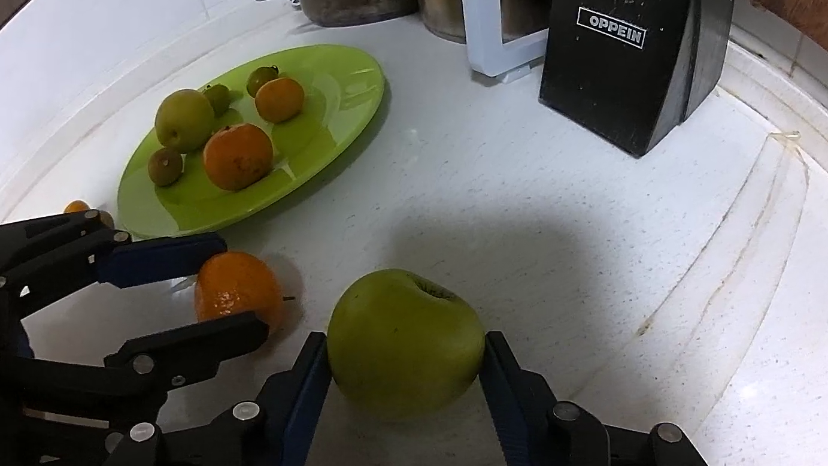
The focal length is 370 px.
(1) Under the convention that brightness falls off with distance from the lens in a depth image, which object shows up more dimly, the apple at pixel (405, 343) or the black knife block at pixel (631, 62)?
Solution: the black knife block
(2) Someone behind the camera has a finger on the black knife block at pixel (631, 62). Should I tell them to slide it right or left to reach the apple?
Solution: left
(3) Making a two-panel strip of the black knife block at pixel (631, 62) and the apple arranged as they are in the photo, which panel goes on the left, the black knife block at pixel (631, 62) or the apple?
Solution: the apple
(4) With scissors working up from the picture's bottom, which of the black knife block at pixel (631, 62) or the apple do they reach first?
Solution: the apple
